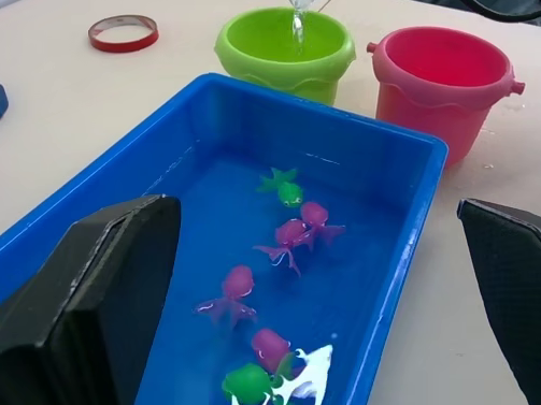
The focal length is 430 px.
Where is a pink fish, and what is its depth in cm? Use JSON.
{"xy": [294, 233], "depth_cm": 29.1}
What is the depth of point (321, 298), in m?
0.27
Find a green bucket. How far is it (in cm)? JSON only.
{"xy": [298, 76], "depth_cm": 34.0}
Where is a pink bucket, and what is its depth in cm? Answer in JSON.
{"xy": [439, 98], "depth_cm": 33.0}
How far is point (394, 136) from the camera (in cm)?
29.9
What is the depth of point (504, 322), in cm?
8.3
